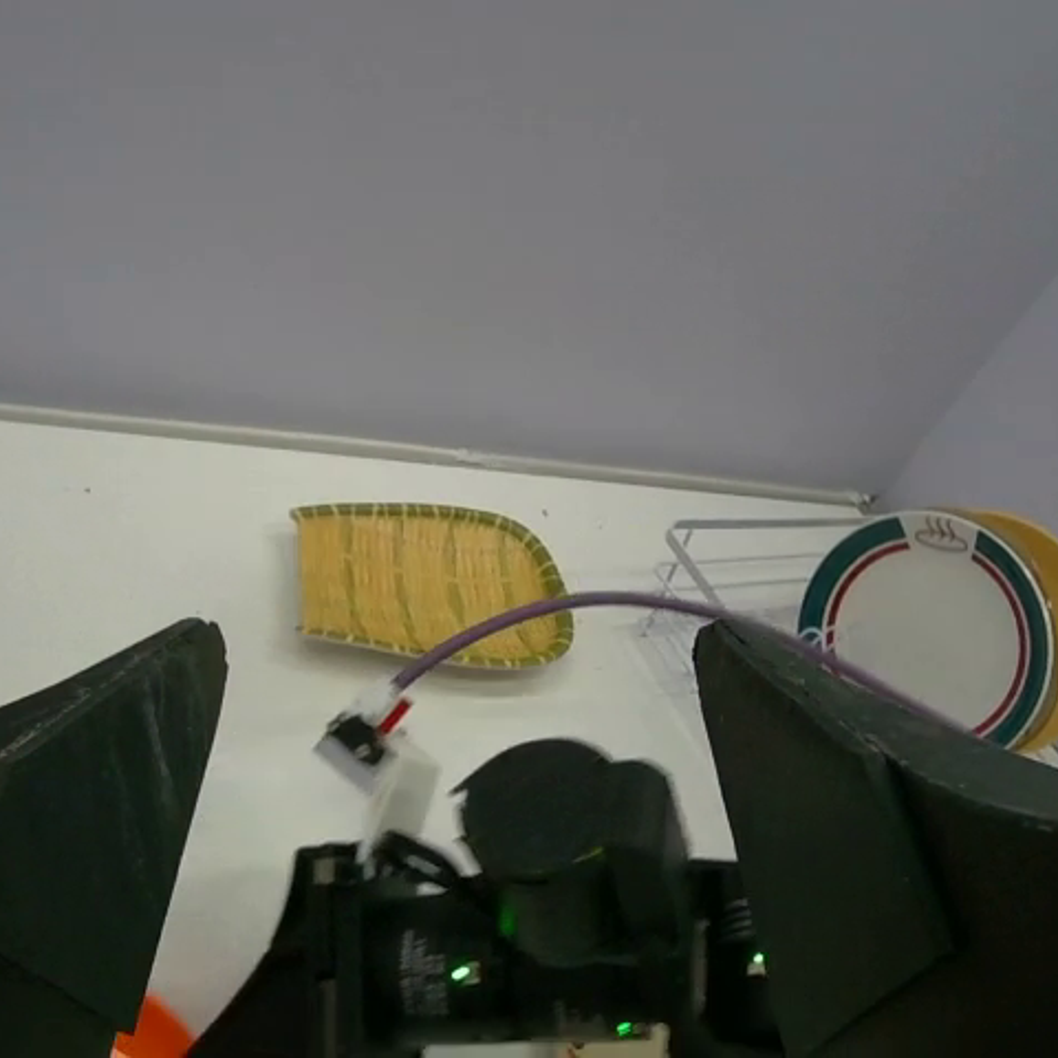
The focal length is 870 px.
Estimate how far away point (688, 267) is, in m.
0.771
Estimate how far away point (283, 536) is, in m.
0.667
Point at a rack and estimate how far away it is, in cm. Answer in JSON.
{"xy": [759, 583], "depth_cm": 83.6}
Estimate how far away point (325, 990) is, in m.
0.322
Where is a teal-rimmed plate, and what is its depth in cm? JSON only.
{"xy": [920, 596], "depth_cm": 65.7}
